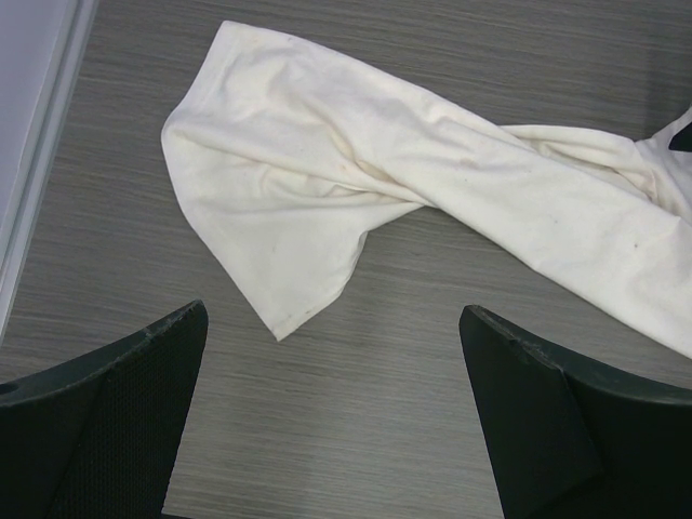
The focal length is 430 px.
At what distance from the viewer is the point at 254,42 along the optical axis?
402mm

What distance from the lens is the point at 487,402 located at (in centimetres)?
12.6

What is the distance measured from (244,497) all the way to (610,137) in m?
0.43

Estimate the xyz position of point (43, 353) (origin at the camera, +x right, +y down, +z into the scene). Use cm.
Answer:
(-25.8, 7.8, 35.8)

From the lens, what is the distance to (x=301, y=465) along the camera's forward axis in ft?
1.15

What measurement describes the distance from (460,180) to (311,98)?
0.516 feet

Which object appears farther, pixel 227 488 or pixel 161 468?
pixel 227 488

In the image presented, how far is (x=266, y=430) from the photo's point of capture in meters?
0.35

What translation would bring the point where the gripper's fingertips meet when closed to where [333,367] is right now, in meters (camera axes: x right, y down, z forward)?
(-0.008, 0.071, 0.213)

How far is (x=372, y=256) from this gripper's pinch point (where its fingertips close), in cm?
23.0

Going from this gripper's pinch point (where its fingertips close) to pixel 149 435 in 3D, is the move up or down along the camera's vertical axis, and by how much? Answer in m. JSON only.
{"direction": "down", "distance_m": 0.025}

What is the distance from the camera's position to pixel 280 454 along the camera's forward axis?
0.35 m

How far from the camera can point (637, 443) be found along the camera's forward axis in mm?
64

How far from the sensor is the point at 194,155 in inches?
14.86

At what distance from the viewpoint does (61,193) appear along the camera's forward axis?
379 mm

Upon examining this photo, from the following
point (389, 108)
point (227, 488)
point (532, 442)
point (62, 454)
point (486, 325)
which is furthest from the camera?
point (389, 108)

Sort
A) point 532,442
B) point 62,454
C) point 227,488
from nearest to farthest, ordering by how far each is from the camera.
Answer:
point 62,454
point 532,442
point 227,488

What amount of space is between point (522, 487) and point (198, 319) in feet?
0.35

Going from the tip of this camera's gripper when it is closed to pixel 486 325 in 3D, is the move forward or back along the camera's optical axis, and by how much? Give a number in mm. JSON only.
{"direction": "back", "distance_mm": 22}

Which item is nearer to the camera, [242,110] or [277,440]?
[277,440]

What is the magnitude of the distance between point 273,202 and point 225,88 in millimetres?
122

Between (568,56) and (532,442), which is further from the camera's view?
(568,56)

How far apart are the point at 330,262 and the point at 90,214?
219 millimetres

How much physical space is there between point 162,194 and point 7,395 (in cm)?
33.7

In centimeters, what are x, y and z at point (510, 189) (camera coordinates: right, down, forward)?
(14.3, -6.3, 37.0)

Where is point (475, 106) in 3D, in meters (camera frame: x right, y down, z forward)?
(0.121, -0.147, 0.400)

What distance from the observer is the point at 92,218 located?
1.233ft
